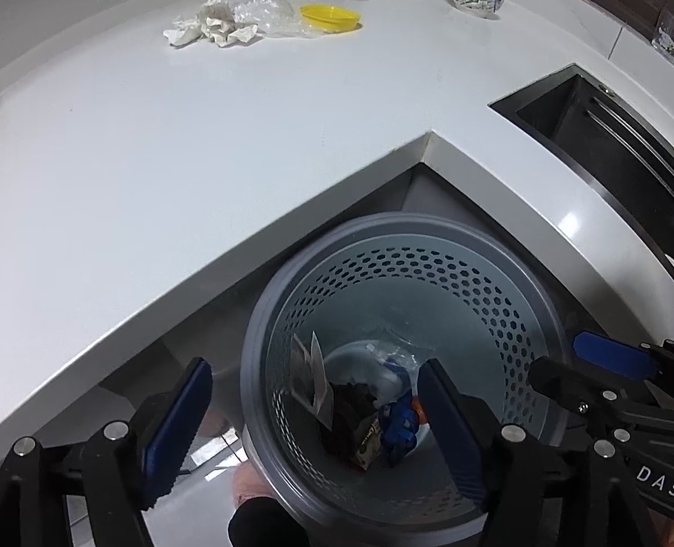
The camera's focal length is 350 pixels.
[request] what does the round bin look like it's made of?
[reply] plastic
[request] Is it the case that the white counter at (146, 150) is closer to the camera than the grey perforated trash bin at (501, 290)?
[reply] Yes.
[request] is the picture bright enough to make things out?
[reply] yes, it's fairly well lit
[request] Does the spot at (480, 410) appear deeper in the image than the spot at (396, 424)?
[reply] No.
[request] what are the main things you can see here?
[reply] counter, bin with trash, sink, crumpled tissue, yellow dish, gripper fingers
